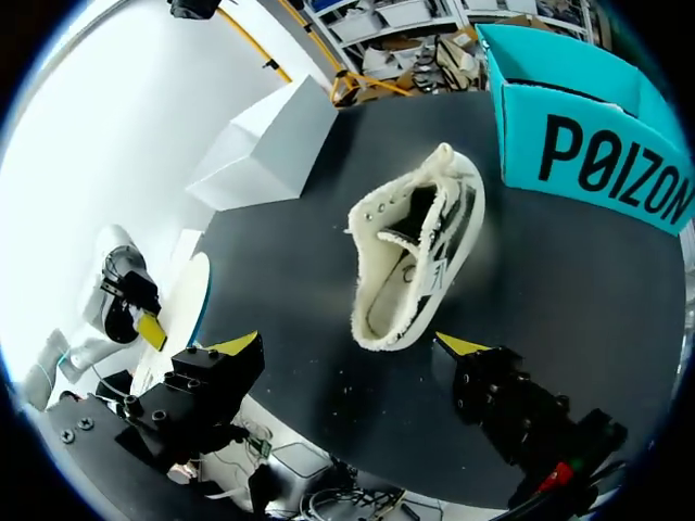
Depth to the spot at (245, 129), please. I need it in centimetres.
64.1 cm
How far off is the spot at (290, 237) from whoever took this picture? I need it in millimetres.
410 mm
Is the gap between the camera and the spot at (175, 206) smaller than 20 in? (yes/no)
no
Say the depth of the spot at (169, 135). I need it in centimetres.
100.2 cm
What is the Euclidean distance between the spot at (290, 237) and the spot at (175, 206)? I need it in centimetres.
132.0 cm
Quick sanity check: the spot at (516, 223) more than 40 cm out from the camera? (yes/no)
no
